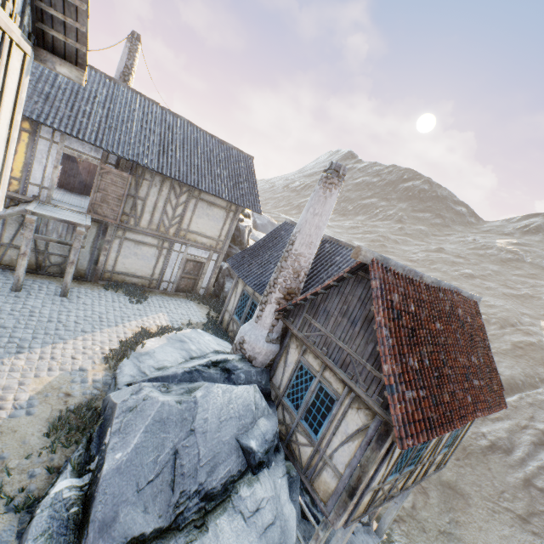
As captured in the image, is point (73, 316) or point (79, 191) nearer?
point (73, 316)

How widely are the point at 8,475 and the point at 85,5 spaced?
8.29 m

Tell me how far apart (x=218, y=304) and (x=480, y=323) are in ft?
40.3

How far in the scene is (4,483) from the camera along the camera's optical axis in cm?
474

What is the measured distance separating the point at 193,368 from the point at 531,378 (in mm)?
40135

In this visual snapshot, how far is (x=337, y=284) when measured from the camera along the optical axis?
718cm

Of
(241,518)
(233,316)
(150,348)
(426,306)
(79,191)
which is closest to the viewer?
(241,518)

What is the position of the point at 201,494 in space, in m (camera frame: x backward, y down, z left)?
(-5.41, 4.42, 1.41)

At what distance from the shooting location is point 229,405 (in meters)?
6.77

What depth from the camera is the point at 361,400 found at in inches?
248

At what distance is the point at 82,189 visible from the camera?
1547cm

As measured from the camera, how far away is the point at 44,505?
14.7 feet

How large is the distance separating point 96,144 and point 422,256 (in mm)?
67284

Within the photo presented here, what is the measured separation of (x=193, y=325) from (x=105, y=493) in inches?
326

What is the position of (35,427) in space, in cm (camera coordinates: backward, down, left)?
(-579, 330, 504)

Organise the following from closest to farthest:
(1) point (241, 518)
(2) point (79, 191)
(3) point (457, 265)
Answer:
1. (1) point (241, 518)
2. (2) point (79, 191)
3. (3) point (457, 265)

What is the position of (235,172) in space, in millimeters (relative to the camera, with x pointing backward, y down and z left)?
(-15398, -5606, 2045)

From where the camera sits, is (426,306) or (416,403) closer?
(416,403)

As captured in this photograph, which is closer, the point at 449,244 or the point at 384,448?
the point at 384,448

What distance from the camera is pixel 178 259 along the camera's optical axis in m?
14.4

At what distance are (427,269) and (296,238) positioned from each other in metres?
57.8

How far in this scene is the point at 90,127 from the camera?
34.8 ft

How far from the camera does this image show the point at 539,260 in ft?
210
